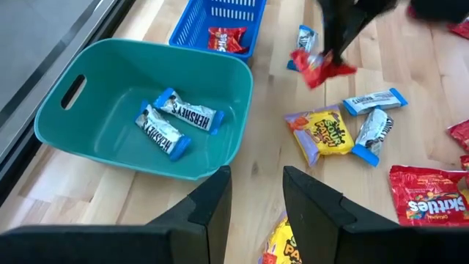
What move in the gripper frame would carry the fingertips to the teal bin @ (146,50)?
11.9 centimeters left, 5.3 centimeters up, 20.6 centimeters forward
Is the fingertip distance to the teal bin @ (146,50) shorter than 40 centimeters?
yes
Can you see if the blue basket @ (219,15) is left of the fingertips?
yes
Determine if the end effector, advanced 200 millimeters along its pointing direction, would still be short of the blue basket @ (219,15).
yes
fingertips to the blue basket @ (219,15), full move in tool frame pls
4.1 centimeters left, 11.0 centimeters up, 36.2 centimeters forward
